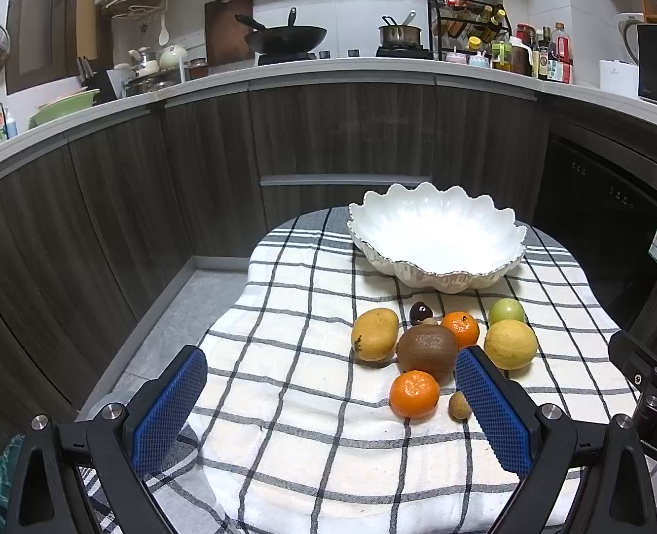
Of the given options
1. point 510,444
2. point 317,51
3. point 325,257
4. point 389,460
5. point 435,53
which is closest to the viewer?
point 510,444

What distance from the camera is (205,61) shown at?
46.55 inches

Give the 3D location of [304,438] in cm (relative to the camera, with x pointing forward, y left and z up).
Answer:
(24.0, 2.2, -15.4)

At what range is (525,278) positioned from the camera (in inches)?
16.09

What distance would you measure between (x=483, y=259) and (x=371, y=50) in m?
1.219

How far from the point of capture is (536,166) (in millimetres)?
815

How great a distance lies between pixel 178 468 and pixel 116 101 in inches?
38.26

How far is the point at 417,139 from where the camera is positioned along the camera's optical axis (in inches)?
34.11

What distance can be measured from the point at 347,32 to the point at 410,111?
2.277 ft

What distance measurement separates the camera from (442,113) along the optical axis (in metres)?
0.801

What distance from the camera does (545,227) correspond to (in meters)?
0.814

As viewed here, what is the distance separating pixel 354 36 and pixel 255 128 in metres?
0.738

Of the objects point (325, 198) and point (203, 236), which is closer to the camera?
point (325, 198)

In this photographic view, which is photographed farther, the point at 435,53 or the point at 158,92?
the point at 435,53

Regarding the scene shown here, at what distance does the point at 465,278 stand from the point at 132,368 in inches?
41.18

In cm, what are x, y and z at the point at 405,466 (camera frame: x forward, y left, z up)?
(21.0, -6.4, -16.8)

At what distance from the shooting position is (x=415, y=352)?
271 mm

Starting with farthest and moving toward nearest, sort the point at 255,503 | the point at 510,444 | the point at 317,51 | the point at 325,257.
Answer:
1. the point at 317,51
2. the point at 325,257
3. the point at 255,503
4. the point at 510,444

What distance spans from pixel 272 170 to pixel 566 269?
91.2 centimetres

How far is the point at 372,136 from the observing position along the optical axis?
0.886 metres

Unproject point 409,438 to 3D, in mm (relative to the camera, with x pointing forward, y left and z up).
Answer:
(232, -71, -152)

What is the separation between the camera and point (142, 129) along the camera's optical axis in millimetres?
831

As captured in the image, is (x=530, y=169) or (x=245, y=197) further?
(x=245, y=197)
